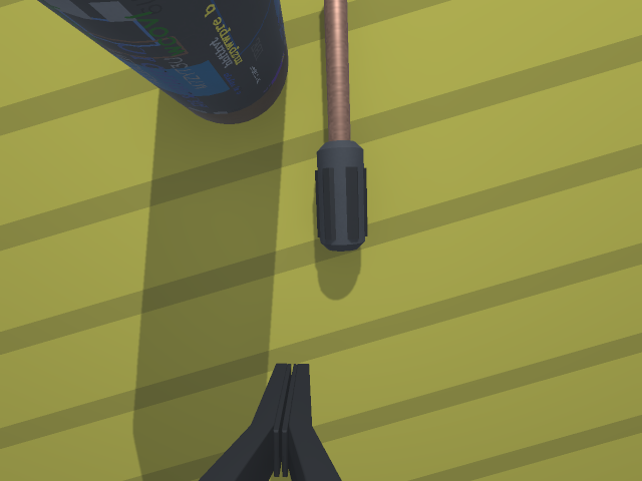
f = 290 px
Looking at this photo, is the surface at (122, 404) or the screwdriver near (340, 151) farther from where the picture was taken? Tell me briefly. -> Probably the surface at (122, 404).
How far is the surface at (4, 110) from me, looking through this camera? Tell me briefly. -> Somewhere near 0.118 m.
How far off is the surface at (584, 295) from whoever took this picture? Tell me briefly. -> Looks like 0.136 m.
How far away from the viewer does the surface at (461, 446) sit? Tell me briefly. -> Looks like 0.145 m.
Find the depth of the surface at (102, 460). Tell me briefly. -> Around 0.141 m.
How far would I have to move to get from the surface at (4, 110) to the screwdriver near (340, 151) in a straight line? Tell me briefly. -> approx 0.136 m
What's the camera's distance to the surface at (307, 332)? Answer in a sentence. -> The depth is 0.135 m.
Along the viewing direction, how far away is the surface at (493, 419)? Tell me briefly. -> About 0.144 m from the camera.
